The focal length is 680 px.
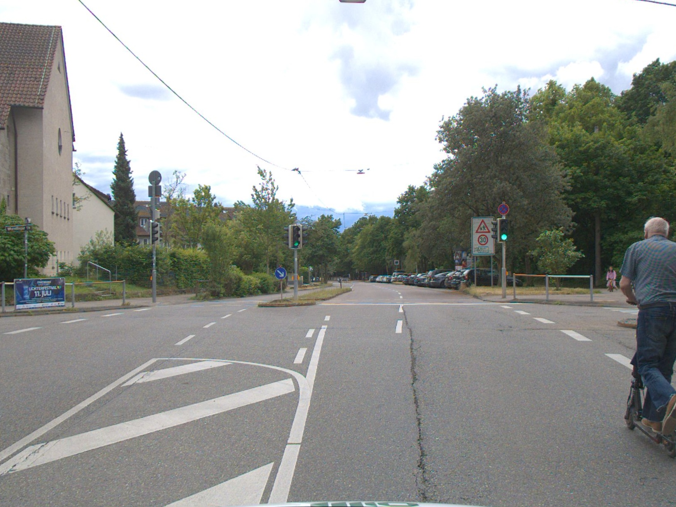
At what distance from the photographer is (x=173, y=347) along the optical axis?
11.4 meters

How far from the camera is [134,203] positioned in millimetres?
78874

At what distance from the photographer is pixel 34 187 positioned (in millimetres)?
33750

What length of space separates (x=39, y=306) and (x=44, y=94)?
53.9 feet

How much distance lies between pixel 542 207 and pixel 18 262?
2535 centimetres

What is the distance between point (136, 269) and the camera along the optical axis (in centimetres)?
3501

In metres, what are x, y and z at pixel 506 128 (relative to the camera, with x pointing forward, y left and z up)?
(34.94, -8.60, 6.10)

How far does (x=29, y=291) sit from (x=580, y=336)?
16531 mm

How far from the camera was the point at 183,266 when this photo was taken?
39641 millimetres

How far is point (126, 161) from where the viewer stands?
78.0 m

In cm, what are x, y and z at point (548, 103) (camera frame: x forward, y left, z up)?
(6925, -2126, 1449)

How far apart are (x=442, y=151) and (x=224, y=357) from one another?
30.7 meters

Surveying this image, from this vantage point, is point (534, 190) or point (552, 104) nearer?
point (534, 190)

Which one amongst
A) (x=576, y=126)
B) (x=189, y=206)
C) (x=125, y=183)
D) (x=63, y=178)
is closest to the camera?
(x=63, y=178)

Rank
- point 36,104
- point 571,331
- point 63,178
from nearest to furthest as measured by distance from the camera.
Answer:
point 571,331 < point 36,104 < point 63,178

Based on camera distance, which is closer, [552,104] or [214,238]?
[214,238]

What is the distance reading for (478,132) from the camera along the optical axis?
37.4 m

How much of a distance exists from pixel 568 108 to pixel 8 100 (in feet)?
154

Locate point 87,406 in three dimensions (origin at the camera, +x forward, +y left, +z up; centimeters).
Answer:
(699, 258, -150)

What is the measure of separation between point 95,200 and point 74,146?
18.2 meters

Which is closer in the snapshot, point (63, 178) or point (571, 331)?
point (571, 331)

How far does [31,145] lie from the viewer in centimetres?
3373

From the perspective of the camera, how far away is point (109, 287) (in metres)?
30.3
